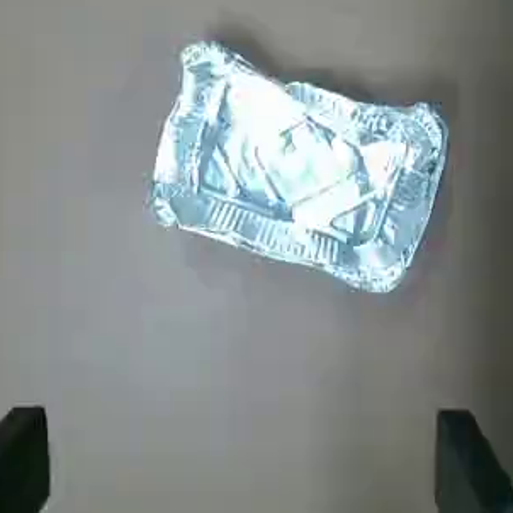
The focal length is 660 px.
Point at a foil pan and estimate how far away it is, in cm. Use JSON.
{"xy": [299, 167], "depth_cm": 56.3}
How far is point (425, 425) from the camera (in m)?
0.605
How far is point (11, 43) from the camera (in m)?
0.583
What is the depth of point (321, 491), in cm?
62.3
